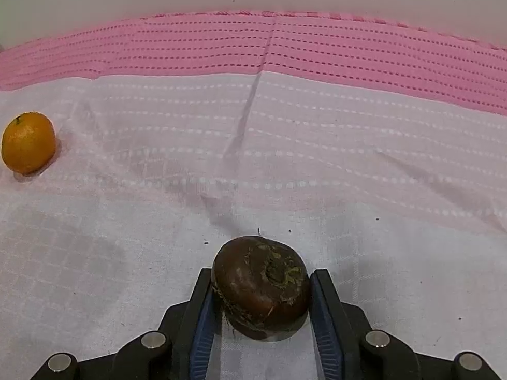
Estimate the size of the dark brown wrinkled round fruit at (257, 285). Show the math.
Physical size ≈ 3.2 cm
Edges: (213, 285), (308, 285)
Size in the image = 308 - 213 = 95 px
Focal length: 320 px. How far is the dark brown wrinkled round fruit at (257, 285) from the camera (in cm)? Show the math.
Depth = focal length * physical size / size in the image = 320 * 3.2 / 95 = 10.8 cm
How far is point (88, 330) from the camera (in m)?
0.109
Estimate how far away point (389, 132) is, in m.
0.184
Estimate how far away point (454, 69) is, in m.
0.248
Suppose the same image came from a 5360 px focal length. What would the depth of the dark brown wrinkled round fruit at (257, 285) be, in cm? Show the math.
Depth = focal length * physical size / size in the image = 5360 * 3.2 / 95 = 180.5 cm
